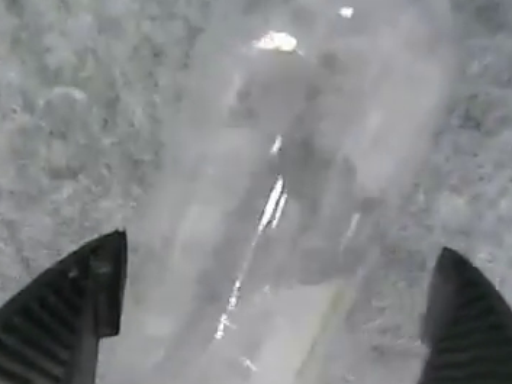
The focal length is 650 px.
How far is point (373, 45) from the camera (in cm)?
12.3
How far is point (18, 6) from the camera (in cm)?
13.0
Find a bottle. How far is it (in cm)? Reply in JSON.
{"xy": [302, 129], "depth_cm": 13.0}
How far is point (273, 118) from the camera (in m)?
0.13
